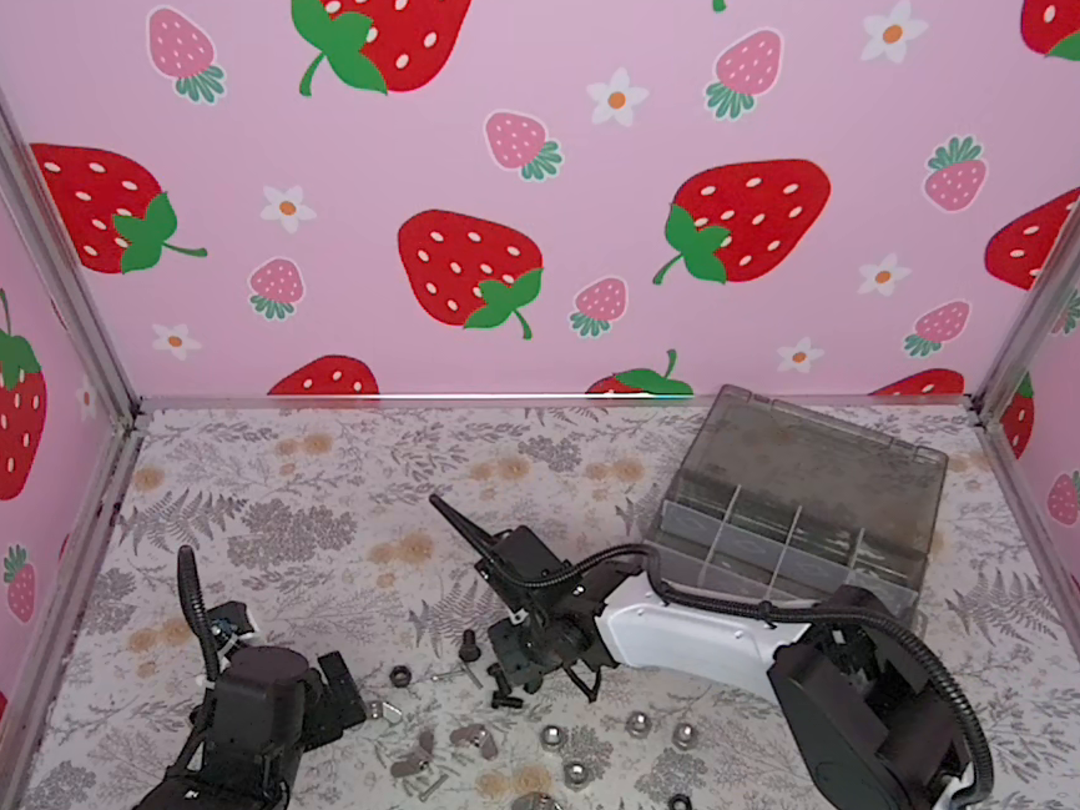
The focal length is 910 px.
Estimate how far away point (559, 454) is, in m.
1.184
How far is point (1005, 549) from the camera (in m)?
1.090
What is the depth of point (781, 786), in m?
0.902
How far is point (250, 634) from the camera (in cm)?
75.9
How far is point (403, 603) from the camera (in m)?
1.037
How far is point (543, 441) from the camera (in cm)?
119.4
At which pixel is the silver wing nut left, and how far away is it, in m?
(413, 760), 0.906 m
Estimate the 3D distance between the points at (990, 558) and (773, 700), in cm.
66.2
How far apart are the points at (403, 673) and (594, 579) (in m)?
0.312
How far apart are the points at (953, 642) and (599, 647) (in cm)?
51.6
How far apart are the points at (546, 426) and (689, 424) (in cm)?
19.1
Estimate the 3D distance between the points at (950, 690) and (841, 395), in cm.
87.1
